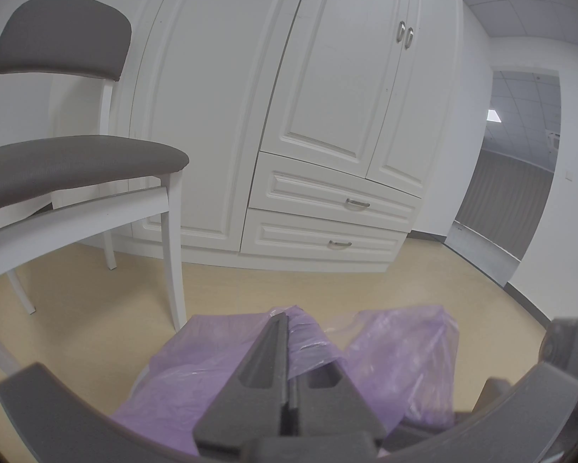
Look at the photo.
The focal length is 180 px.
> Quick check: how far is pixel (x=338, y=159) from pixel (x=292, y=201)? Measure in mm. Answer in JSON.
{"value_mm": 213}
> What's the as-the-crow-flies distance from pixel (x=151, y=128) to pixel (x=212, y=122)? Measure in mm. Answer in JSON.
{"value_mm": 183}
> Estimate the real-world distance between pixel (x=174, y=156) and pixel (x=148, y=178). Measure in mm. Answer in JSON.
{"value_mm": 373}
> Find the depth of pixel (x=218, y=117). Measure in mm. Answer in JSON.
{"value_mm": 439}
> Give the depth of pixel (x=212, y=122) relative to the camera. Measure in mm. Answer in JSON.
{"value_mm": 440}
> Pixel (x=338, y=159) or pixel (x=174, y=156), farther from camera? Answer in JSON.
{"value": "pixel (x=338, y=159)"}
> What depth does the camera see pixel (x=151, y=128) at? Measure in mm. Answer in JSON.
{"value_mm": 398}
